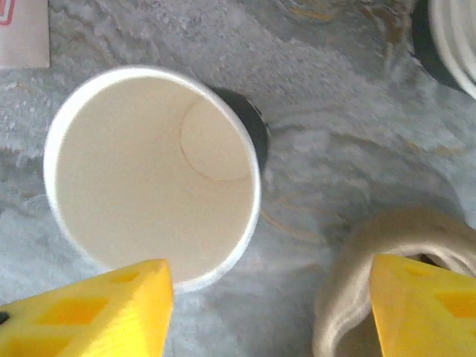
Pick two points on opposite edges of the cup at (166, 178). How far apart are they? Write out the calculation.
Actual size ≈ 8.8 cm
Opposite edges: (45, 144), (260, 205)
Size in pixels = √((260 − 45)² + (205 − 144)²) = 223 px
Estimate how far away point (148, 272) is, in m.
0.08
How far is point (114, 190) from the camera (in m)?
0.16
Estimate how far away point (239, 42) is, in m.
0.23
